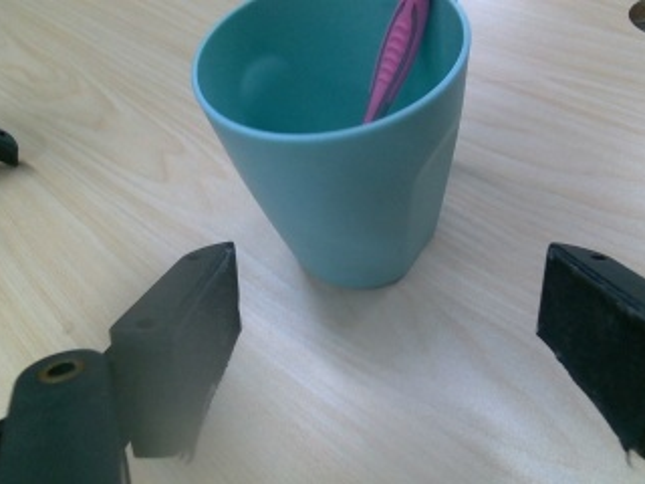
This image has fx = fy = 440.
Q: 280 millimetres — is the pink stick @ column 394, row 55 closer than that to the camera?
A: yes
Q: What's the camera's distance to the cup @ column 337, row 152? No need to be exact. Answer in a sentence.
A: The camera sees the cup @ column 337, row 152 at a depth of 115 millimetres.
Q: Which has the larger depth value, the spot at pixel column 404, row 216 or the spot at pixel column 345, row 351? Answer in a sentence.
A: Comparing the spot at pixel column 345, row 351 and the spot at pixel column 404, row 216, the more distant object is the spot at pixel column 345, row 351.
